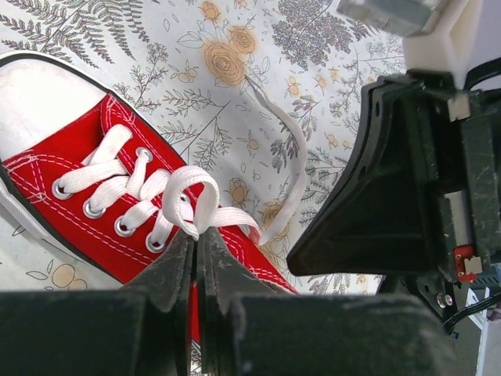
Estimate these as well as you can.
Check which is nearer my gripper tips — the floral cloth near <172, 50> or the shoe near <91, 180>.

the shoe

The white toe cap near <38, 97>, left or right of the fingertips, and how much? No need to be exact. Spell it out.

left eight centimetres

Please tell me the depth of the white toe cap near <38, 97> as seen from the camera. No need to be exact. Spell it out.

sixteen centimetres

